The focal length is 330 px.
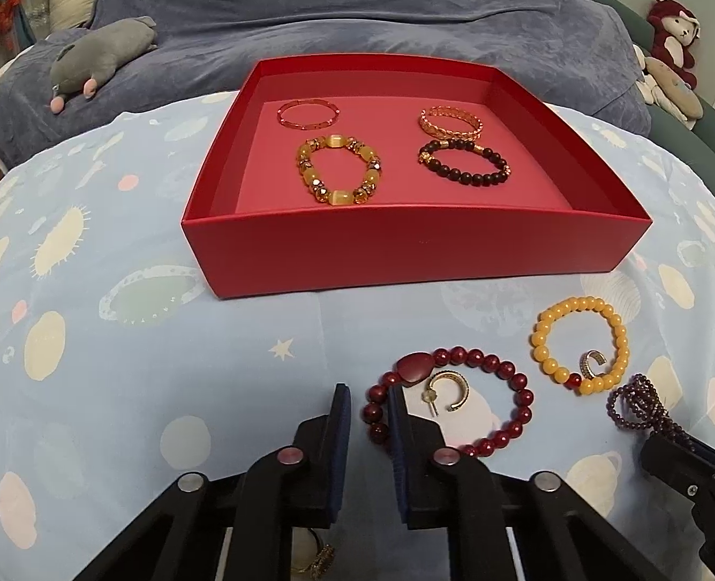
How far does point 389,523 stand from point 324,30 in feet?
3.175

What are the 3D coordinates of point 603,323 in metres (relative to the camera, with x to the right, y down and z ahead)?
(0.141, 0.017, 0.150)

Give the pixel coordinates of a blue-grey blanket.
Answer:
(368, 13)

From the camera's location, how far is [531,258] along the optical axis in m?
0.150

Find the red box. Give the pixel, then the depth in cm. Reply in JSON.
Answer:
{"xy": [411, 249], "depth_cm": 13.6}

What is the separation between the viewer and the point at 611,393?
12.5 centimetres

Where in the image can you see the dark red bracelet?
[508, 370]

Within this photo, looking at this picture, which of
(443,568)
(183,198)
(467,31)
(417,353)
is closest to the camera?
(443,568)

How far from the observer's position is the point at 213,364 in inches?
5.16

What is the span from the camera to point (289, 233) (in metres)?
0.120

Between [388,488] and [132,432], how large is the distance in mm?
111

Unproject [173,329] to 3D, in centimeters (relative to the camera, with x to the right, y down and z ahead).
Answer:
(-8.8, 1.8, 13.9)

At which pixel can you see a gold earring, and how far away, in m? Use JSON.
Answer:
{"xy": [448, 396], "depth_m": 0.127}

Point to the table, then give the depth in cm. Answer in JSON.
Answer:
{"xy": [100, 388], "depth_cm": 11.9}

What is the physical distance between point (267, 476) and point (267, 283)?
92mm

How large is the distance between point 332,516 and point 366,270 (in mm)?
102

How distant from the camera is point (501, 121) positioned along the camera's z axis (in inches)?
11.01

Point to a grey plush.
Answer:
[100, 67]

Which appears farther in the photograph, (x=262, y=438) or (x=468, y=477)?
(x=262, y=438)

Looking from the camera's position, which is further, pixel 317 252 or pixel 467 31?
pixel 467 31

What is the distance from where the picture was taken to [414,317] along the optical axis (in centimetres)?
14.8

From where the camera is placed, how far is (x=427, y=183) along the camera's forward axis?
8.17 inches

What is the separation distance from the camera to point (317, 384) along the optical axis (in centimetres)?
12.9
